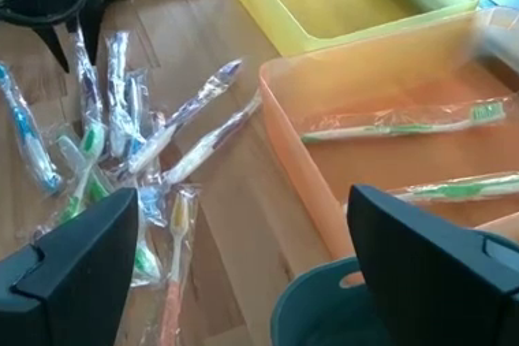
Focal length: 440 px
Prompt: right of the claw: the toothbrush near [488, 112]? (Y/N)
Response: Y

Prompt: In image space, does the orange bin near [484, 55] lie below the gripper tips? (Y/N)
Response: N.

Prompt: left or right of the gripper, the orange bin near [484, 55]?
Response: The orange bin near [484, 55]? right.

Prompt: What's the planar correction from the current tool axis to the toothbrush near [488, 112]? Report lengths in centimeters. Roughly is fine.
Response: The gripper should go 23 centimeters right and 7 centimeters down.

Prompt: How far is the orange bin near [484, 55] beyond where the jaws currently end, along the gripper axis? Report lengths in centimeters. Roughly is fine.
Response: I'd say 33 centimeters.

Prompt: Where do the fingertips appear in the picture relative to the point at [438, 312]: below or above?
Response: In the picture, the fingertips are above the point at [438, 312].

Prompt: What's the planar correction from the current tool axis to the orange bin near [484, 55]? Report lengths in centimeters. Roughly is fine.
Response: The alignment correction needed for the orange bin near [484, 55] in the gripper's own frame is 26 centimeters right and 3 centimeters down.

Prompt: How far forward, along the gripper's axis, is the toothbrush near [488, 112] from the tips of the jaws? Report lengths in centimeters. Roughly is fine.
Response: Roughly 27 centimeters ahead of the tips.

